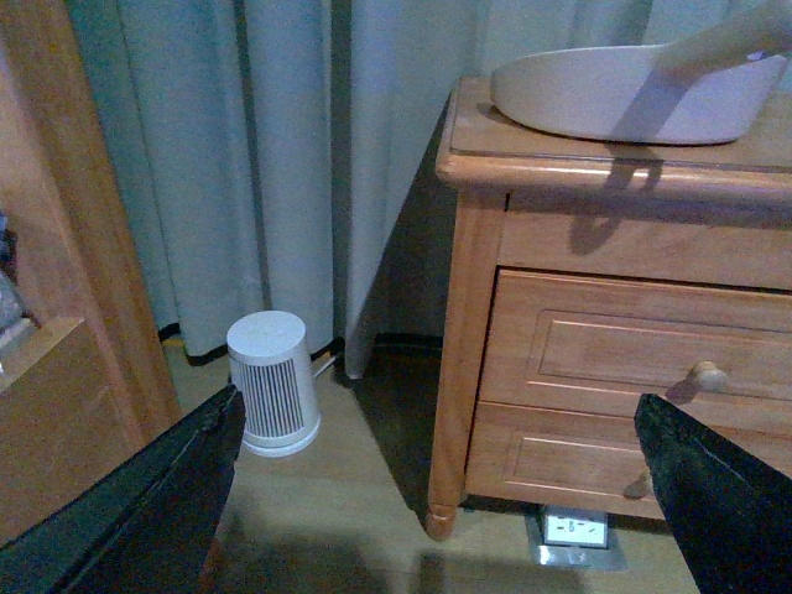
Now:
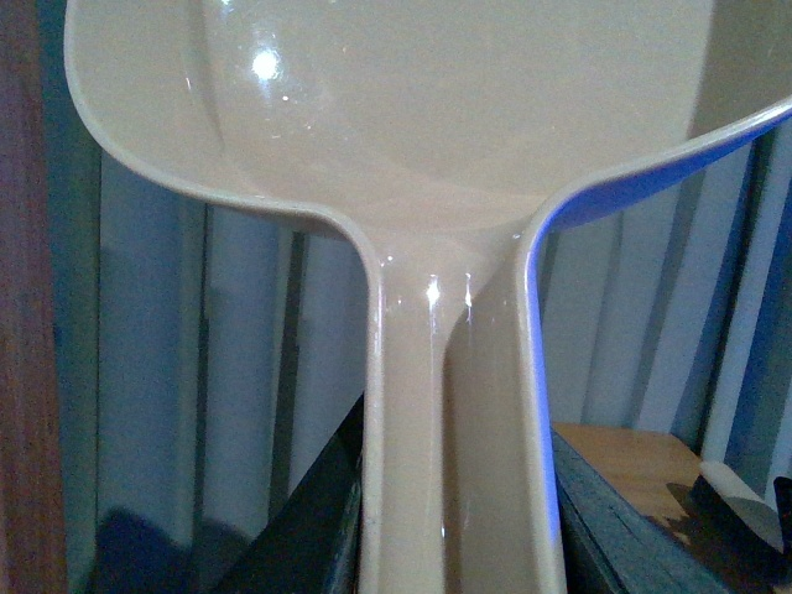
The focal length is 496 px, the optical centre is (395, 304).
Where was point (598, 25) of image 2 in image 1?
out of view
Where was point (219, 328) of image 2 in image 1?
[256, 71]
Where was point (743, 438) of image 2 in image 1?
out of view
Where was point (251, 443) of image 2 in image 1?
[305, 206]
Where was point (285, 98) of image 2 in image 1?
out of view
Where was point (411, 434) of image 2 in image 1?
moved
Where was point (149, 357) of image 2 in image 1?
[186, 110]
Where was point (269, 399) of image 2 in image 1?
[318, 155]
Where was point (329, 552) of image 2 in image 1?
on the gripper
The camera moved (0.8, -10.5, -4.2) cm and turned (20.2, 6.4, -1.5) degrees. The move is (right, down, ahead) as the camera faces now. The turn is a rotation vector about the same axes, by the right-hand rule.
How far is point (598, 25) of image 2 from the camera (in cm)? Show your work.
Match in image 1: out of view, so can't triangulate
Estimated depth ≈ 16.3 cm
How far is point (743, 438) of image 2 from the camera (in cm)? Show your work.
Match in image 1: out of view, so can't triangulate
Estimated depth ≈ 75.3 cm
